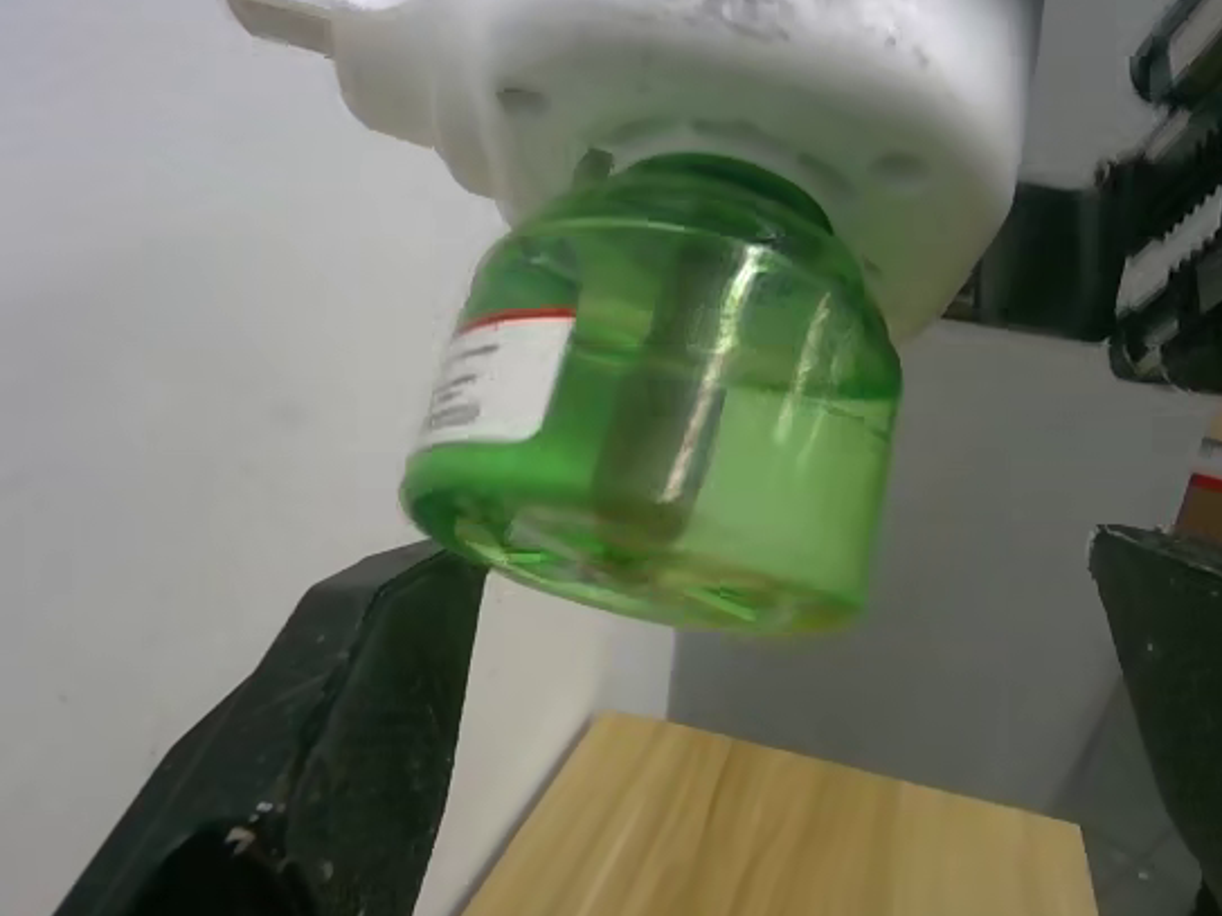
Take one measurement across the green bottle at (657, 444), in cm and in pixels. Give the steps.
Physical span ≈ 4.0 cm
Edges: (616, 611), (729, 161)
Span in the image = sqrt((729 - 616)^2 + (611 - 161)^2) = 464 px
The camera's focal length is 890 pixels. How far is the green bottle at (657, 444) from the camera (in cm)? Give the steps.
Distance = focal length * physical span / span in the image = 890 * 4.0 / 464 = 7.7 cm
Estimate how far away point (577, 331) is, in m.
0.073
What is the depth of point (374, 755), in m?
0.068
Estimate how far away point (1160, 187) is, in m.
0.122
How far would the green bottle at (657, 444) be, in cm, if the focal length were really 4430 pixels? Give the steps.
Distance = focal length * physical span / span in the image = 4430 * 4.0 / 464 = 38.2 cm
